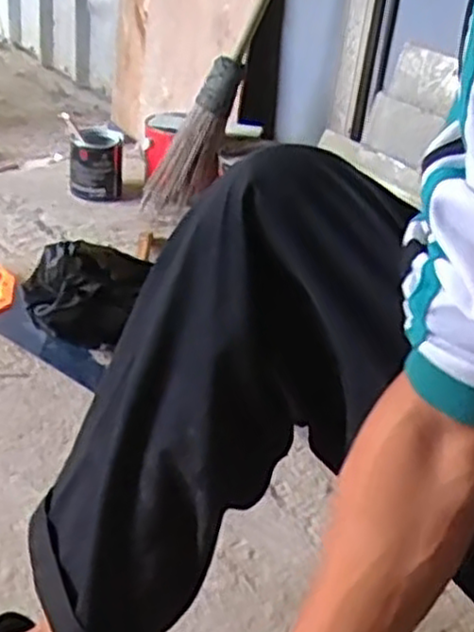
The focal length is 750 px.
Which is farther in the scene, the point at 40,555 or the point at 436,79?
the point at 436,79

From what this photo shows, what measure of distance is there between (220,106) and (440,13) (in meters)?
0.443

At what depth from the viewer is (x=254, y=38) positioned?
1.415 meters

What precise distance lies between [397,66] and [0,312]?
0.814m

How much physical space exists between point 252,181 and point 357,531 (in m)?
0.225

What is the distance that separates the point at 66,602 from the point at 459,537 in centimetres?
31.1

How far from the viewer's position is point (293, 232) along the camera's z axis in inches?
19.96

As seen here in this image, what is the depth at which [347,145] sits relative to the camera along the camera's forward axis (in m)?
1.437

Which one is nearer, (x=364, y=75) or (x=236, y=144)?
(x=364, y=75)

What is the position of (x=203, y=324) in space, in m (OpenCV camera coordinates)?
(-0.023, 0.005, 0.533)

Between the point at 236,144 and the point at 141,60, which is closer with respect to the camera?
the point at 236,144

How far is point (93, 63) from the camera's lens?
7.818 feet

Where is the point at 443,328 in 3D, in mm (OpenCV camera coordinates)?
(101, 6, 365)

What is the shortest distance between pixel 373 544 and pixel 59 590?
0.279 m

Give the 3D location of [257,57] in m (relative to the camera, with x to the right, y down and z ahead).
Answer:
(0.040, -0.514, 1.459)

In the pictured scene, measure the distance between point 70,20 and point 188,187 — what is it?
1.482 meters

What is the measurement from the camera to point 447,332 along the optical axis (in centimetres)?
36.6

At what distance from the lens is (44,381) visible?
3.501ft

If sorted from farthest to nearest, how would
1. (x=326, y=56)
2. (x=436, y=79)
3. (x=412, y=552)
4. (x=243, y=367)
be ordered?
(x=326, y=56), (x=436, y=79), (x=243, y=367), (x=412, y=552)

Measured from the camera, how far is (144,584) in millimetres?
584

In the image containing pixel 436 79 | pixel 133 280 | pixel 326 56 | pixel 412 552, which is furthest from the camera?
pixel 326 56

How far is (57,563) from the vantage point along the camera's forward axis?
61.5cm

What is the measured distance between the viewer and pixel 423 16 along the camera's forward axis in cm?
131.1
